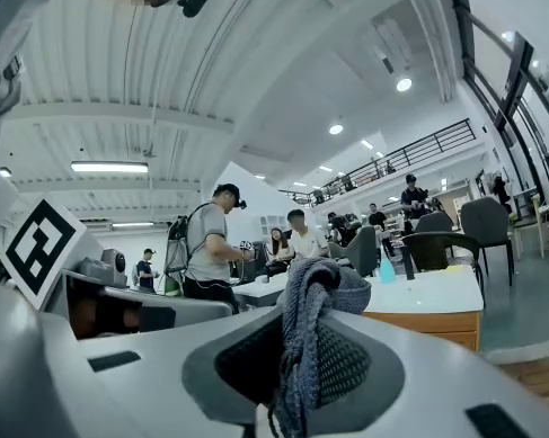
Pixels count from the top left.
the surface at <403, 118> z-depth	444.4 cm
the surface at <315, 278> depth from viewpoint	9.9 cm
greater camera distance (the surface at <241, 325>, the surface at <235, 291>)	the surface at <235, 291>
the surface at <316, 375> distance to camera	7.4 cm
